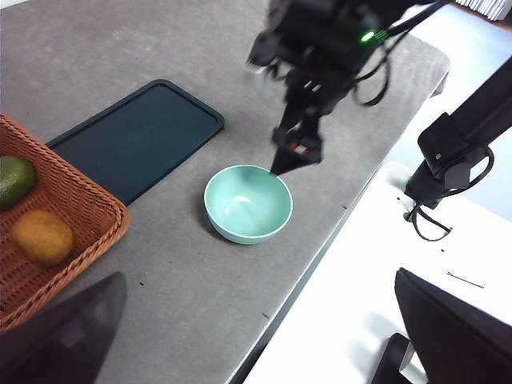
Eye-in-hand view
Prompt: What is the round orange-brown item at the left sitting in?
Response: It is sitting in a reddish-brown woven basket.

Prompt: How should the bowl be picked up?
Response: Gently, by its rim.

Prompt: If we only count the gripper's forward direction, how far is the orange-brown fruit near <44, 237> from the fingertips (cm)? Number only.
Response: 25.9

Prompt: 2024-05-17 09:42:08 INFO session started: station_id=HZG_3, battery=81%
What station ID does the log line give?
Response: The station ID is HZG_3.

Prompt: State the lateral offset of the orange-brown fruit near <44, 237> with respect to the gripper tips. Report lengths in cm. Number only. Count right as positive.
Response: -24.4

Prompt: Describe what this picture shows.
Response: A black robot arm reaches over a grey table holding a mint-green bowl, a dark flat tray and a woven basket of produce, with more black equipment on a white surface to the right.

